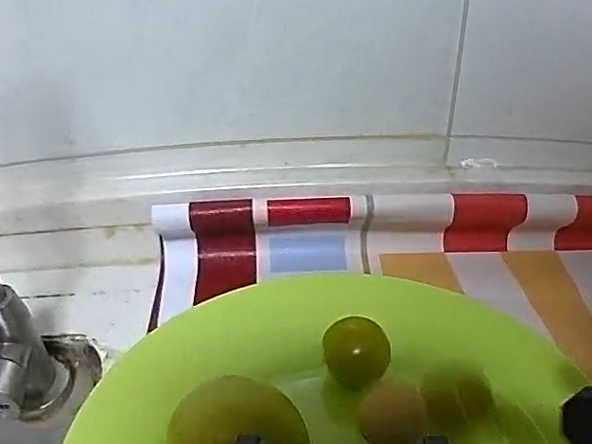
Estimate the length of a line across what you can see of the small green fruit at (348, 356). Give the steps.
Physical size: about 2.8 cm
Opposite edges: (328, 368), (386, 334)
Apparent size = sqrt((386 - 328)^2 + (368 - 334)^2) = 67 px
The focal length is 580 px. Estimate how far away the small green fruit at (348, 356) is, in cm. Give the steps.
Depth = focal length * physical size / apparent size = 580 * 2.8 / 67 = 24.2 cm
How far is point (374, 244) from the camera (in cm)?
32.0
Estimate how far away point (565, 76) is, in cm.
28.1
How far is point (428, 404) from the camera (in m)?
0.22
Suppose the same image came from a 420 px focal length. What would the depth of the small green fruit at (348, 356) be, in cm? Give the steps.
Depth = focal length * physical size / apparent size = 420 * 2.8 / 67 = 17.6 cm
